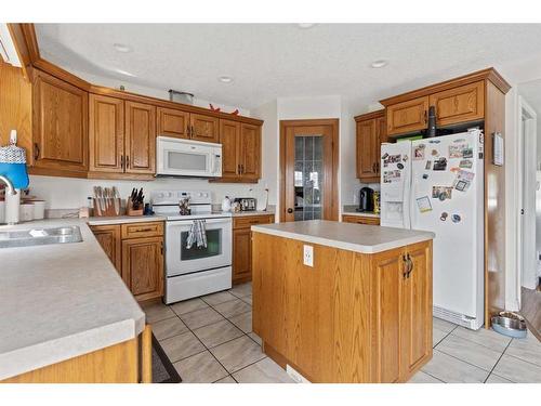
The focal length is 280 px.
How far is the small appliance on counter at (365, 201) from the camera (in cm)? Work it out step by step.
Opposite edges: (366, 186), (365, 212)
True size ≈ 34.8 cm
Size in pixels = √((366 - 365)² + (212 - 186)²) = 26 px
Distance from the camera = focal length · true size / size in pixels = 280 · 34.8 / 26 = 374.8 cm
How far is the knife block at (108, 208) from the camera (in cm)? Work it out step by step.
Opposite edges: (92, 207), (121, 207)
True size ≈ 30.6 cm
Size in pixels = 121 - 92 = 29 px
Distance from the camera = focal length · true size / size in pixels = 280 · 30.6 / 29 = 295.4 cm
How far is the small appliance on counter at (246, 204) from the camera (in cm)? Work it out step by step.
Opposite edges: (233, 202), (257, 202)
True size ≈ 34.4 cm
Size in pixels = 257 - 233 = 24 px
Distance from the camera = focal length · true size / size in pixels = 280 · 34.4 / 24 = 401.3 cm
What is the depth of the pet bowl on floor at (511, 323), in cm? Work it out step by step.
Opposite edges: (491, 321), (527, 328)
True size ≈ 30.6 cm
Size in pixels = √((527 - 491)² + (328 - 321)²) = 37 px
Distance from the camera = focal length · true size / size in pixels = 280 · 30.6 / 37 = 231.6 cm
